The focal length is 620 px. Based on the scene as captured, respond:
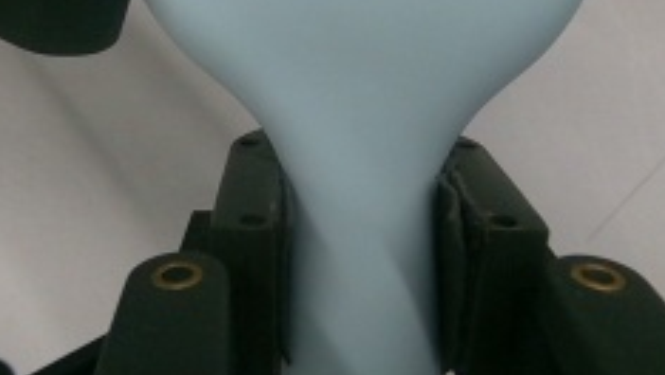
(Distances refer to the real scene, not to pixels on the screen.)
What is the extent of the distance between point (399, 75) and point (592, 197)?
138 mm

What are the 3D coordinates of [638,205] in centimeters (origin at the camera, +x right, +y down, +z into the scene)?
(9.4, 0.6, 19.5)

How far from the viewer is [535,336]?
0.076 meters

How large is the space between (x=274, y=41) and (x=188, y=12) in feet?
0.036

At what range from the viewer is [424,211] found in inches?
3.50

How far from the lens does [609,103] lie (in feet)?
0.688

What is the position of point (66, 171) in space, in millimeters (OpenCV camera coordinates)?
(-85, -5, 193)

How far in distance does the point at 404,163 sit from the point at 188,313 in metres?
0.036

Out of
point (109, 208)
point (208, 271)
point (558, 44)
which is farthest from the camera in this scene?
point (558, 44)

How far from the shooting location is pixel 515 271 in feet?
0.250

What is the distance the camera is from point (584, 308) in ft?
0.221

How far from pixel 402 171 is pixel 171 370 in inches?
1.67

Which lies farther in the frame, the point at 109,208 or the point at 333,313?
the point at 109,208

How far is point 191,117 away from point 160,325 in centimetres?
14.8

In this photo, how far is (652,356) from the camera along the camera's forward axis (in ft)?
0.196

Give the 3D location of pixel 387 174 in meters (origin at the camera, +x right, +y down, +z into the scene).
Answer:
(0.007, -0.002, 0.085)

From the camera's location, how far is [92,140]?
0.650 feet

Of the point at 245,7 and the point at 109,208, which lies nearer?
the point at 245,7

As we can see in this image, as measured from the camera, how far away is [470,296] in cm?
8.0

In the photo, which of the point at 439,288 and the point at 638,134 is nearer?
the point at 439,288

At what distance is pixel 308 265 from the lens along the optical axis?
0.088 meters

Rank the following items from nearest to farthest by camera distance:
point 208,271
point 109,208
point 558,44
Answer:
point 208,271
point 109,208
point 558,44
